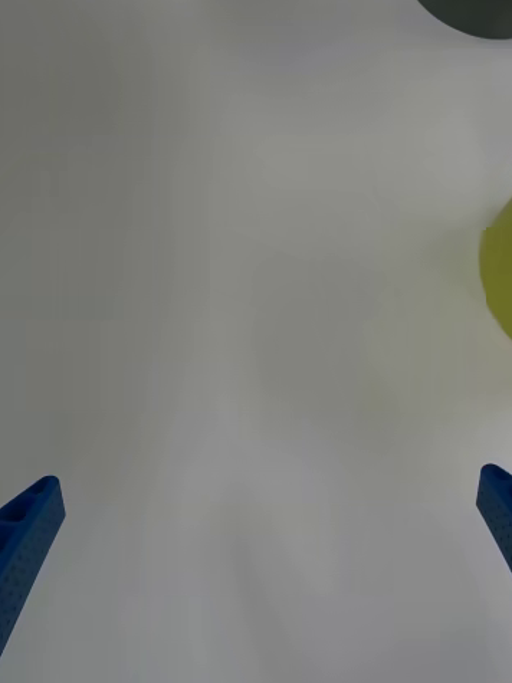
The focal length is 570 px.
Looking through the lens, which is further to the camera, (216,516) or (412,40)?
(412,40)

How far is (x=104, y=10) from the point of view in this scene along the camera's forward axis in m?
0.475

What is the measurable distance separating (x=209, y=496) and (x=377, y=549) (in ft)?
0.402

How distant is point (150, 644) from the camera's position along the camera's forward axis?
1.161ft

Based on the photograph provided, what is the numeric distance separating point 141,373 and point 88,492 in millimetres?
85

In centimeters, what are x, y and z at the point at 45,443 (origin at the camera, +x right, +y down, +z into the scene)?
(-13.7, 6.6, 37.4)

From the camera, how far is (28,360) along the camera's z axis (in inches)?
15.26

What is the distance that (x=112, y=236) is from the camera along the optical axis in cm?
42.1

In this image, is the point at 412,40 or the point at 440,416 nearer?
the point at 440,416

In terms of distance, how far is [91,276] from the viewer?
41.0 centimetres

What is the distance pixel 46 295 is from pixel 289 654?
29.1cm

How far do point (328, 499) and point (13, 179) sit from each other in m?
0.329

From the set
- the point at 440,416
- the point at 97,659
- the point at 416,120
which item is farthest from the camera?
the point at 416,120

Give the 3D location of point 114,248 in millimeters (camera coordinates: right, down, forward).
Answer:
(-104, -69, 419)

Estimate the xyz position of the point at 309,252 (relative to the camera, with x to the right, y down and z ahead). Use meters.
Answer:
(0.043, -0.071, 0.444)

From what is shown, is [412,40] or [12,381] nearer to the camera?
[12,381]

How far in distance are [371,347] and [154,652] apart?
9.93 inches

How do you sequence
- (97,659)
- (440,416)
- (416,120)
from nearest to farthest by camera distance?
1. (97,659)
2. (440,416)
3. (416,120)

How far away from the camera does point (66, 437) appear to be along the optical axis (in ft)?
1.238

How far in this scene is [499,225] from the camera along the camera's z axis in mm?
425

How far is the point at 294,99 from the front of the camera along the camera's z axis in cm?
48.1

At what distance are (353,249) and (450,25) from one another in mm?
267

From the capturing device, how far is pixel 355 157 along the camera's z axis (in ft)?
1.560
